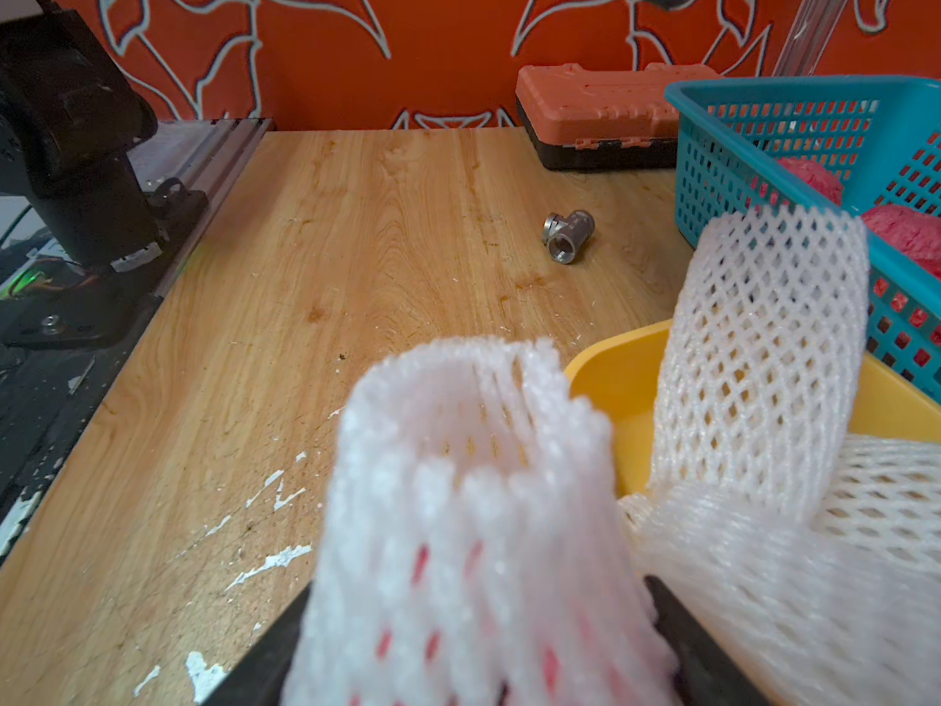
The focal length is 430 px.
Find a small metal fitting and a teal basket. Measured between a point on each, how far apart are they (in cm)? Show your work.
Small metal fitting: pixel (563, 233), depth ≈ 35.4 cm
Teal basket: pixel (926, 145), depth ≈ 37.8 cm
Difference in the image plane ≈ 33.8 cm
Depth difference = 37.8 − 35.4 = 2.4 cm
Distance = √(difference in the image plane² + depth difference²) = √(33.8² + 2.4²) = 33.9 cm
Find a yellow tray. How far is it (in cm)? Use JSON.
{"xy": [614, 370], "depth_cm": 21.7}
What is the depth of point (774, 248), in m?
0.195
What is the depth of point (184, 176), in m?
0.451
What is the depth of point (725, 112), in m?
0.375
